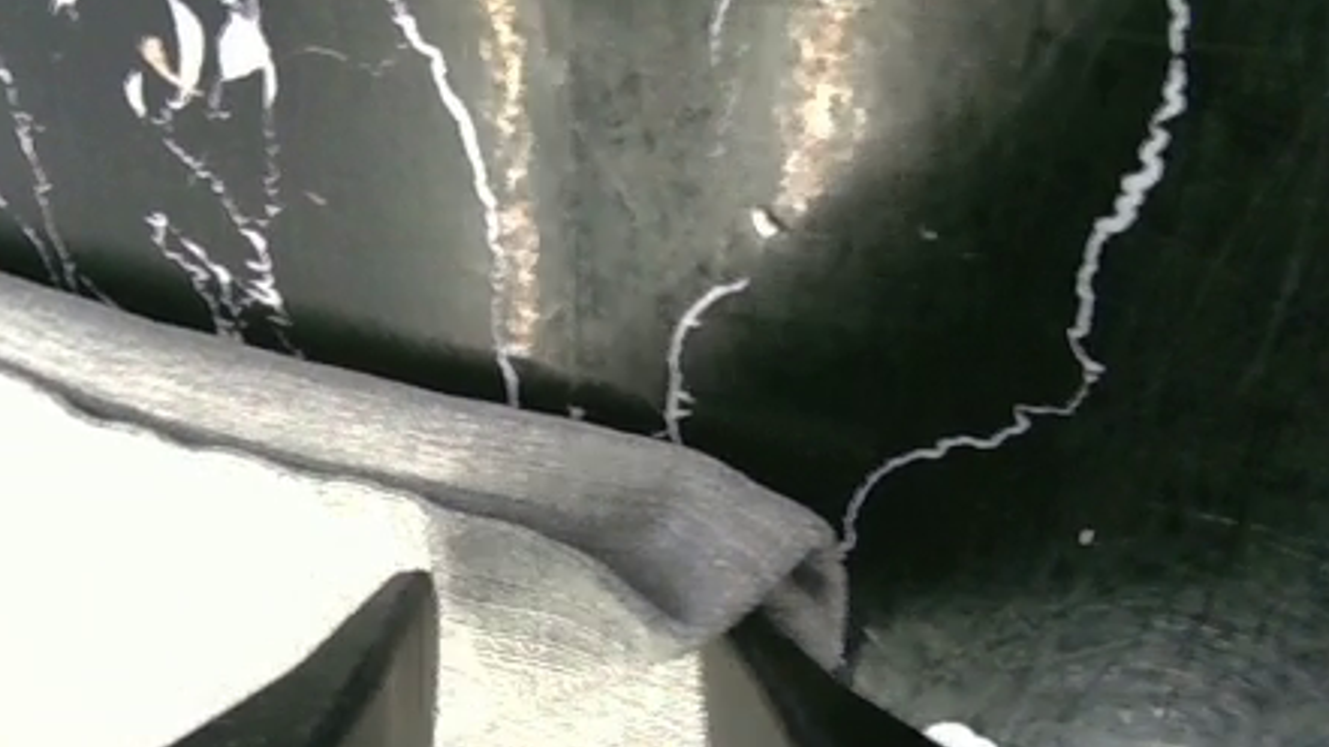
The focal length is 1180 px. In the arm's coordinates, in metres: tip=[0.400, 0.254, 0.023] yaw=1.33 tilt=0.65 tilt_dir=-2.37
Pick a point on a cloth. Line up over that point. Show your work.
Cloth: at (91, 519)
Going straight down, the gripper lands at: (572, 601)
Gap right in the image ≈ -0.104 m
Gap up in the image ≈ -0.026 m (measured in the arm's xy plane; from this camera angle, the point appears above the landing spot)
Image right, in the arm's axes = (cos(yaw), sin(yaw)) = (cos(1.33), sin(1.33)) = (0.238, 0.971)
Image up, in the arm's axes = (-sin(yaw), cos(yaw)) = (-0.971, 0.238)
Move = gap right * image right + gap up * image up = -0.104 * (0.238, 0.971) + (-0.026) * (-0.971, 0.238) = (0.000, -0.107) m
Target = tip + move = (0.400, 0.254) + (0.000, -0.107) = (0.400, 0.147) m
Length of the move = sqrt(0.000^2 + (-0.107)^2) = 0.107 m
Lined up already (within 0.02 m)? 0.107 >= 0.02, so no
